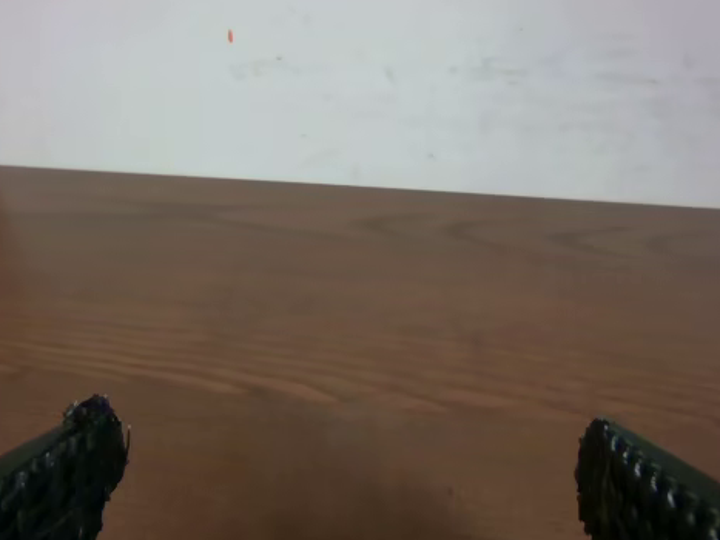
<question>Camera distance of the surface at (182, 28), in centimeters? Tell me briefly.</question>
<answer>The distance from the camera to the surface at (182, 28) is 54cm.</answer>
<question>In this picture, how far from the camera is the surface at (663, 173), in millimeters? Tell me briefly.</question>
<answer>The estimated depth of the surface at (663, 173) from the camera is 578mm.</answer>
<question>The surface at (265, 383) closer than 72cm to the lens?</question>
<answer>Yes</answer>
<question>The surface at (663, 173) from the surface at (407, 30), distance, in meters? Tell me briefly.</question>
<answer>The direct distance between the surface at (663, 173) and the surface at (407, 30) works out to 0.34m.</answer>
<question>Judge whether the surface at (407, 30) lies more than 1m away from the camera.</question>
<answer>No</answer>
